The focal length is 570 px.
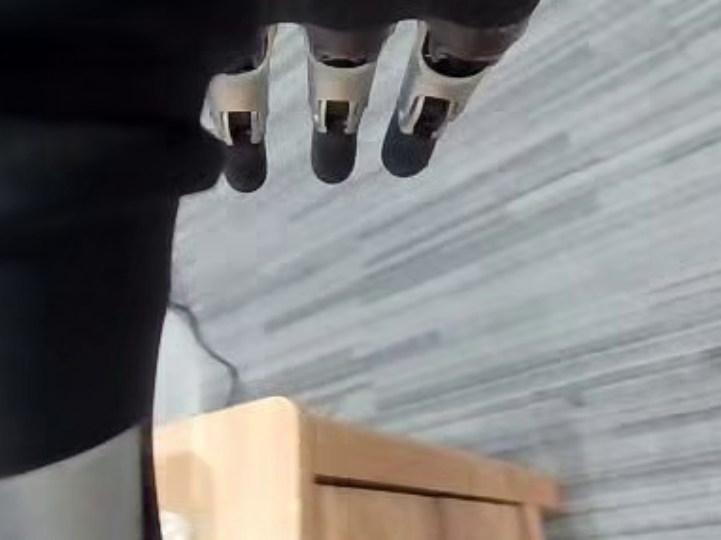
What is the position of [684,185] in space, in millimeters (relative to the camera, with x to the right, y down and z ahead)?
(341, -89, 675)

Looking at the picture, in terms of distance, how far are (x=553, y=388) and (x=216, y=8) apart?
677 millimetres

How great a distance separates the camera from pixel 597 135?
73.7 centimetres

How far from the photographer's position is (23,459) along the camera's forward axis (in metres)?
0.052

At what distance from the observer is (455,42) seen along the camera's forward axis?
4.11 inches

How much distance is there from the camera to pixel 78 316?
0.054m

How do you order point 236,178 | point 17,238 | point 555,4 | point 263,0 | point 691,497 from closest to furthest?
point 17,238, point 263,0, point 236,178, point 691,497, point 555,4

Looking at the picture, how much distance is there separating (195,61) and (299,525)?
28.8 cm

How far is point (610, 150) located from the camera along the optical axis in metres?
0.724

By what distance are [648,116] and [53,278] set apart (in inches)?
30.38

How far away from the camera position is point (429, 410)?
2.445 feet

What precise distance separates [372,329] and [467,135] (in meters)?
0.301

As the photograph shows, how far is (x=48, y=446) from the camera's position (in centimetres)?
5.4

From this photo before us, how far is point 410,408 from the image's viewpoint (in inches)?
29.85

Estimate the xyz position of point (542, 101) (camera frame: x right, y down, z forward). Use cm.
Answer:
(23.0, -21.8, 78.7)

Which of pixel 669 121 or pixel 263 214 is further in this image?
pixel 263 214

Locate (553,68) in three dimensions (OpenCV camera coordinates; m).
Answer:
(0.245, -0.260, 0.792)

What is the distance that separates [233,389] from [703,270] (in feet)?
2.175

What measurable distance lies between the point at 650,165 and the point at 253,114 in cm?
66.2

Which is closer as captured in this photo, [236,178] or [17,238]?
[17,238]

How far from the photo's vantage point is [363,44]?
0.103m

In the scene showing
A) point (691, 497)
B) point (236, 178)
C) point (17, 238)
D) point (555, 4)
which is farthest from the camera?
point (555, 4)
